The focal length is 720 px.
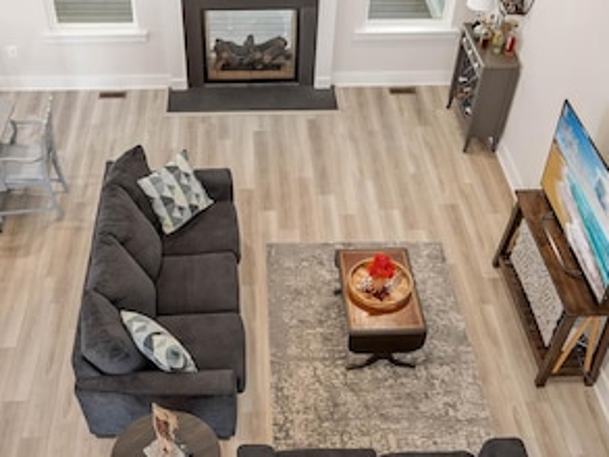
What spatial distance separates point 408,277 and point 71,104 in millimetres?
4355

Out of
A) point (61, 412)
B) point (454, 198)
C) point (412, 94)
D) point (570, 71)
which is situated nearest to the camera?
point (61, 412)

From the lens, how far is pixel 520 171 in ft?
21.9

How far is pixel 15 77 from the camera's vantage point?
25.3 ft

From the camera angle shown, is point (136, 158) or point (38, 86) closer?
point (136, 158)

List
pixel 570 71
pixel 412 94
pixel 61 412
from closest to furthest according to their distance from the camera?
pixel 61 412
pixel 570 71
pixel 412 94

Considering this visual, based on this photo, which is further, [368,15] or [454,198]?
[368,15]

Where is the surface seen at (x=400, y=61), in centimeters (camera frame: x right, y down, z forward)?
(101, -176, 796)

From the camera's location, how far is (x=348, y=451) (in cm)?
406

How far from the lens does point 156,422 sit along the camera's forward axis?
3670mm

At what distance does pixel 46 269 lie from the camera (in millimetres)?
5751

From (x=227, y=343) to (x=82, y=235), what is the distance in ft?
6.99

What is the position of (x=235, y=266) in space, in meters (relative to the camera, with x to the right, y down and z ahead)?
(-0.51, 0.29, 5.23)

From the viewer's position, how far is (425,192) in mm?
6733

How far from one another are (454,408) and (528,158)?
2.60m

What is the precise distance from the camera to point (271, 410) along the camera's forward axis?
482 cm

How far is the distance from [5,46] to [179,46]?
5.93 ft

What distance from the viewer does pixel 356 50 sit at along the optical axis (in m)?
7.86

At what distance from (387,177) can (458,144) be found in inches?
37.6

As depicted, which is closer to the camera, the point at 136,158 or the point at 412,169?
the point at 136,158

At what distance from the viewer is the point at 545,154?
6.13 m

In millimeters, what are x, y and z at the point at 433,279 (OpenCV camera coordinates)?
(1031, 422, 5860)

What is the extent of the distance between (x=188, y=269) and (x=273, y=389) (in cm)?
106
